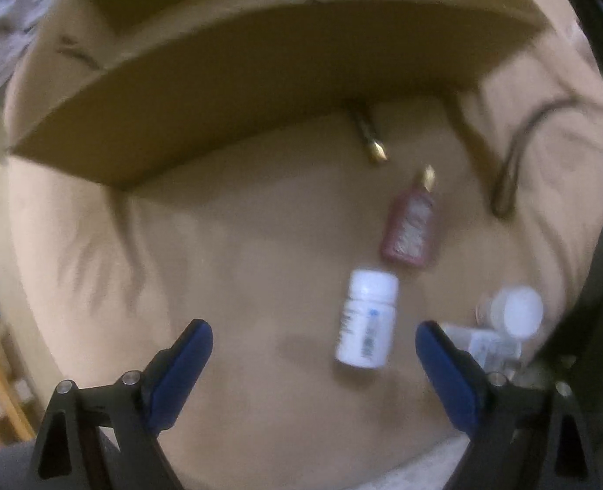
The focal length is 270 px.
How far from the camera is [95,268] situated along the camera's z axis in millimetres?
143

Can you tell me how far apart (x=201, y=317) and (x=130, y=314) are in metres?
0.05

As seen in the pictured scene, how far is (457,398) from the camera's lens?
0.06 metres

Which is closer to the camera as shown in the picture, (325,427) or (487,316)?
(487,316)

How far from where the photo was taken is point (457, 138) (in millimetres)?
148

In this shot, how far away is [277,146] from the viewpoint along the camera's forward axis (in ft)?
0.48

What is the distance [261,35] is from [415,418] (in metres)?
0.21

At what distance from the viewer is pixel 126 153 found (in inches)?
4.27

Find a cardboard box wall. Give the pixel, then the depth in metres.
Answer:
[229, 92], 0.099 metres

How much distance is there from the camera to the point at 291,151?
147 millimetres

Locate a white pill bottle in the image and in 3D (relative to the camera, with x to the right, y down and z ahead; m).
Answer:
(367, 319), at (0.032, 0.036, 0.123)

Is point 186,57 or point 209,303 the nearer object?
point 186,57

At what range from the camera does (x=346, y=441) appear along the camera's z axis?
13.6cm

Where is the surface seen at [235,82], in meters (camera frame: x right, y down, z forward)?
(-0.027, -0.065, 0.092)

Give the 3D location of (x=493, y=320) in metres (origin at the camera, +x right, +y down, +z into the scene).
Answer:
(0.097, 0.038, 0.107)

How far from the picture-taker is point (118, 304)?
0.464 ft

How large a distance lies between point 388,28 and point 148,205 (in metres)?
0.16

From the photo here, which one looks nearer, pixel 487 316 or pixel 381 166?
pixel 487 316

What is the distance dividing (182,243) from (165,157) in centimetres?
5.0
